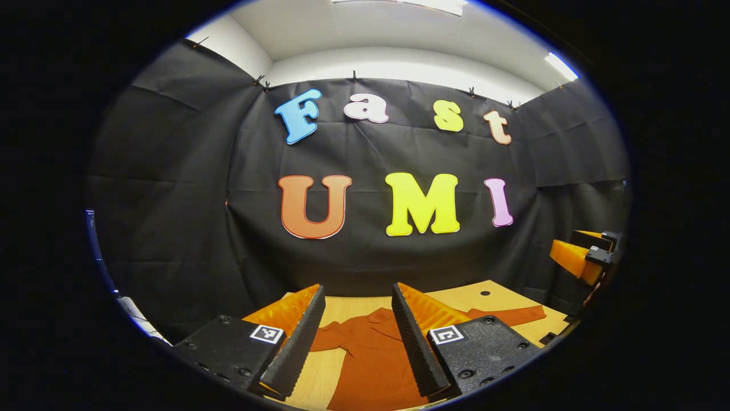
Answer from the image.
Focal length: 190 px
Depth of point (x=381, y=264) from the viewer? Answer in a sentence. Point (x=381, y=264) has a depth from the camera of 741 millimeters.
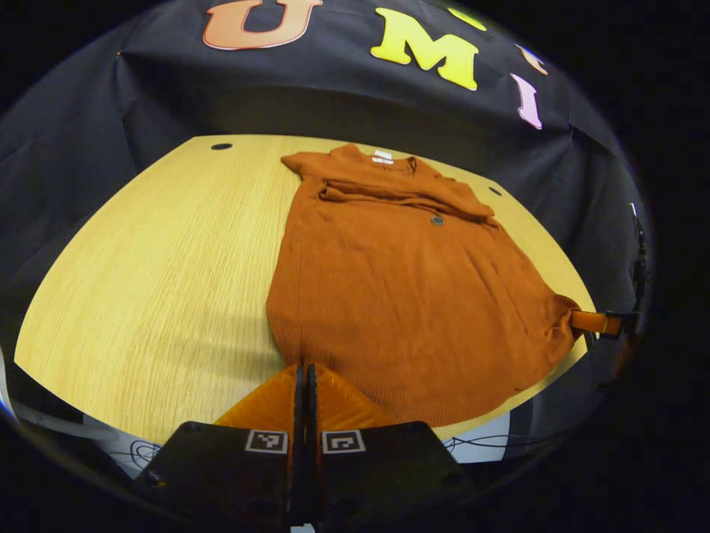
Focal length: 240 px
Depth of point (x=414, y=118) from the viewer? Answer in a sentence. Point (x=414, y=118) has a depth from the camera of 551 millimeters.
